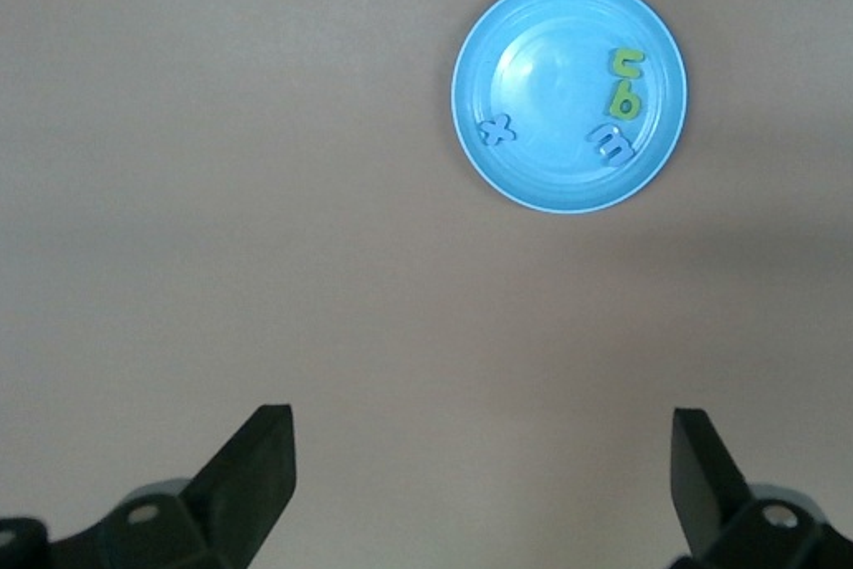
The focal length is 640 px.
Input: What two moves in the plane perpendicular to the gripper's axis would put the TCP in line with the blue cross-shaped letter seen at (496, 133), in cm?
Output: 1.3 cm to the left and 8.7 cm up
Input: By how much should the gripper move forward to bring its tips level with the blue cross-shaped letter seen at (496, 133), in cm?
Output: 41.3 cm
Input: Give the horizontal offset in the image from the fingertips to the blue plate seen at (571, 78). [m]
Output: 0.052 m to the right
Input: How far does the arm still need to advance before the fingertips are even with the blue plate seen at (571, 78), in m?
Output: 0.409 m
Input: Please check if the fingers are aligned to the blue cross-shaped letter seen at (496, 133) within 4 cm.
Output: no
